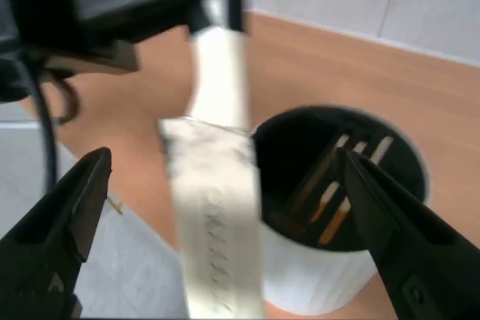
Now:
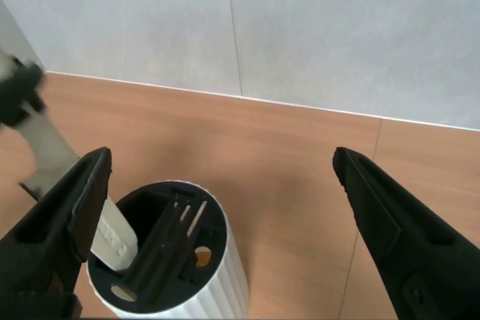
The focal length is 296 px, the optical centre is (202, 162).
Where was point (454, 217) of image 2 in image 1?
out of view
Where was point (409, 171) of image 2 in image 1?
out of view
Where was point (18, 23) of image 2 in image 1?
out of view
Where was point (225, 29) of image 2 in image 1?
out of view
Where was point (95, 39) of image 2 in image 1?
out of view
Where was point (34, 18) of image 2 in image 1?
out of view
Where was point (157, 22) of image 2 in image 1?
out of view
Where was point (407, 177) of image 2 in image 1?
out of view
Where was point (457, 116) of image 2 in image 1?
out of view
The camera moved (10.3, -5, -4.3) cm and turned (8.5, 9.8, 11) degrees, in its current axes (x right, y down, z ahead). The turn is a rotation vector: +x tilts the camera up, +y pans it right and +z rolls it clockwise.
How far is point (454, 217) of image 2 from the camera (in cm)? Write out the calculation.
In image 1: out of view, so can't triangulate
Depth by eye: about 46.8 cm
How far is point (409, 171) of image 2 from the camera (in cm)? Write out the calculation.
In image 1: out of view, so can't triangulate
Depth by eye: about 54.6 cm
